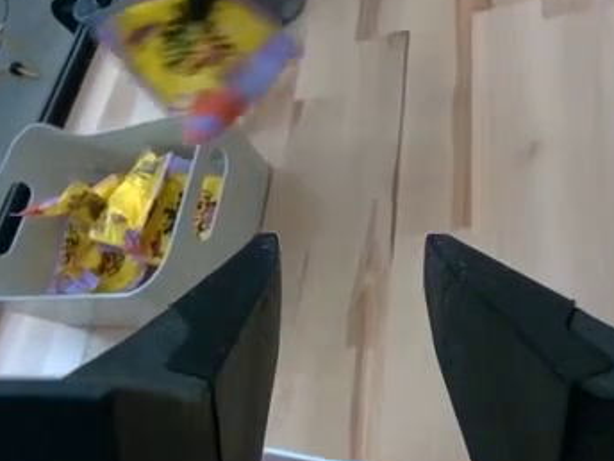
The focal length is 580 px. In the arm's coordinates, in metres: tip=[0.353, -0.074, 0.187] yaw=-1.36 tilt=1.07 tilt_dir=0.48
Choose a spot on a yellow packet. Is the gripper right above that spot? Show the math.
Yellow packet: pixel (115, 231)
Spot straight below the gripper: (526, 450)
Gap right in the image ≈ -0.225 m
Gap up in the image ≈ 0.145 m
Image right, in the arm's axes = (cos(yaw), sin(yaw)) = (cos(-1.36), sin(-1.36)) = (0.209, -0.978)
Image up, in the arm's axes = (-sin(yaw), cos(yaw)) = (0.978, 0.209)
Move = gap right * image right + gap up * image up = -0.225 * (0.209, -0.978) + 0.145 * (0.978, 0.209) = (0.095, 0.250) m
Goal = tip + move = (0.353, -0.074) + (0.095, 0.250) = (0.448, 0.176) m
Distance to move = sqrt(0.095^2 + 0.250^2) = 0.267 m
Lined up (within 0.02 m)? 0.267 >= 0.02, so no
